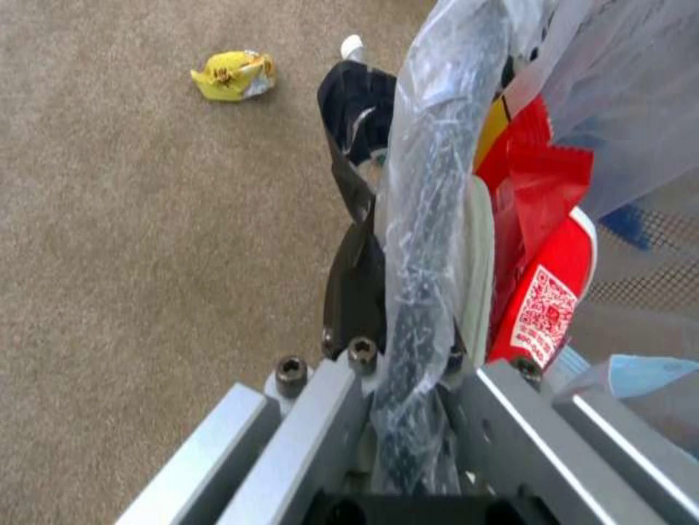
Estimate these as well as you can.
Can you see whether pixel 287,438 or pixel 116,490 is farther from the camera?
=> Pixel 116,490
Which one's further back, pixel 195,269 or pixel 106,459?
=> Pixel 195,269
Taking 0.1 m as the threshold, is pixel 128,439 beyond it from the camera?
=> Yes
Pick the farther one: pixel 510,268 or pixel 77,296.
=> Pixel 77,296
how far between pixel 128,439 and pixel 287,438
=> 0.311 m
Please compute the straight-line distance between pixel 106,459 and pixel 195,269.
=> 0.147 m
